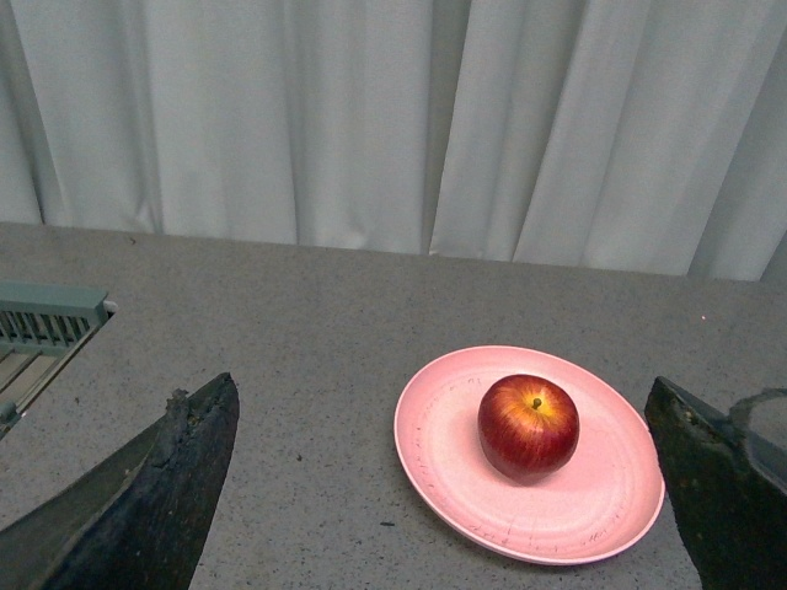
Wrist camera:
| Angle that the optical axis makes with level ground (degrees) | 33 |
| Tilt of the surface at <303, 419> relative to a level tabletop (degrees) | 0 |
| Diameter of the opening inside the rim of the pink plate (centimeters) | 21.3 |
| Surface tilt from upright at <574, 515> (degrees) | 87 |
